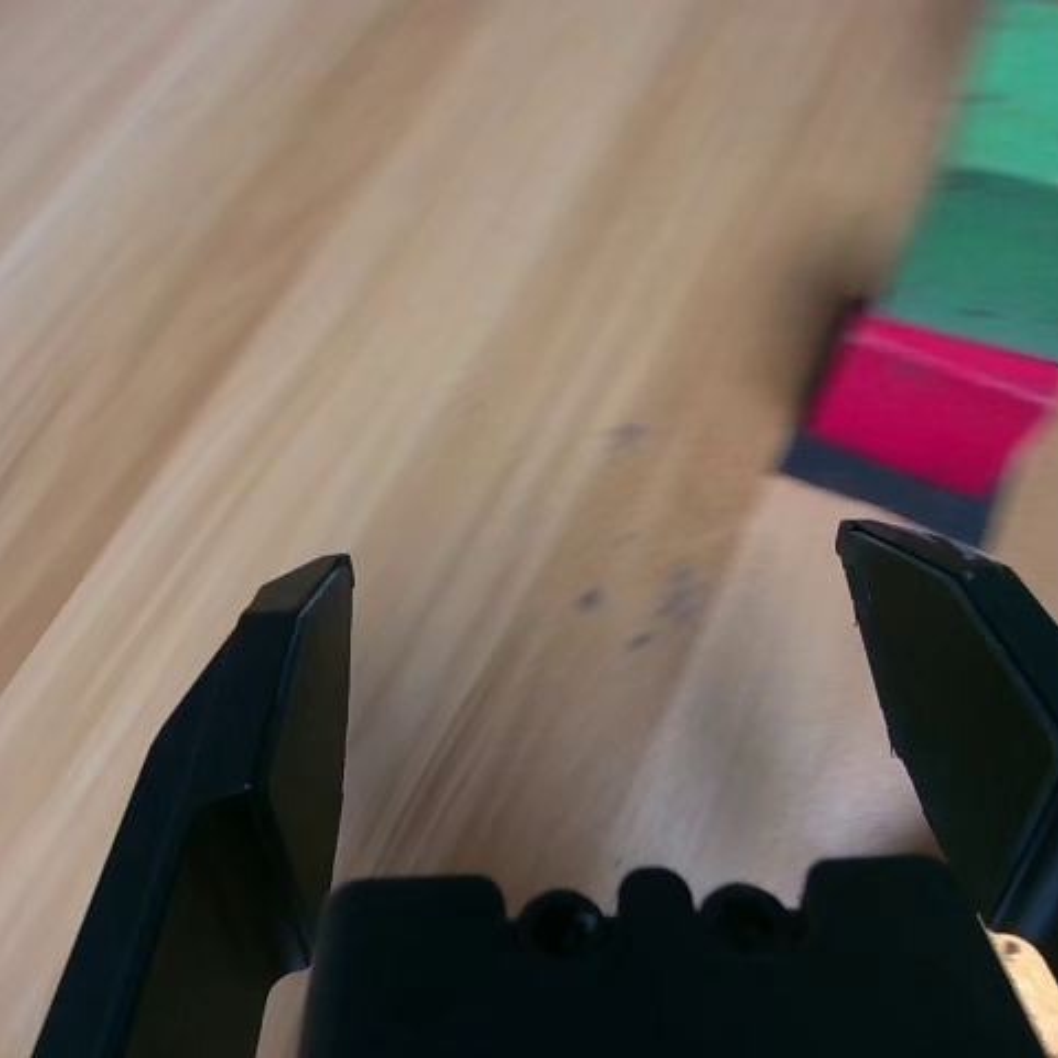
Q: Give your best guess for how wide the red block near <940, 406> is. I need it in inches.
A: Somewhere near 1.6 inches.
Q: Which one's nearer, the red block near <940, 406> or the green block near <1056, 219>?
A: The green block is nearer the lens.
